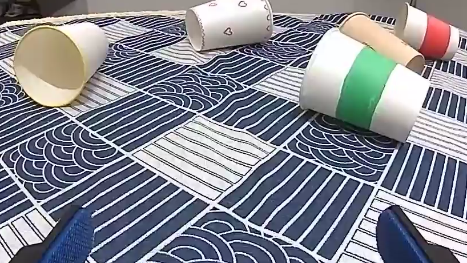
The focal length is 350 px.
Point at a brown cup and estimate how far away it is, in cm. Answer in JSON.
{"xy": [383, 41], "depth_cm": 32.4}
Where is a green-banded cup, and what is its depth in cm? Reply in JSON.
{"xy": [366, 85], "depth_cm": 24.2}
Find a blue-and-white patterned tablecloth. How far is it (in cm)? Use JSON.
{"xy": [212, 195], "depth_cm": 20.2}
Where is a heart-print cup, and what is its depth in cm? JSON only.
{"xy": [230, 19], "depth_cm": 39.9}
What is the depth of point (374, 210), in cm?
19.2
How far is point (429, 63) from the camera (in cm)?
43.8
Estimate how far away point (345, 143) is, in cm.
25.5
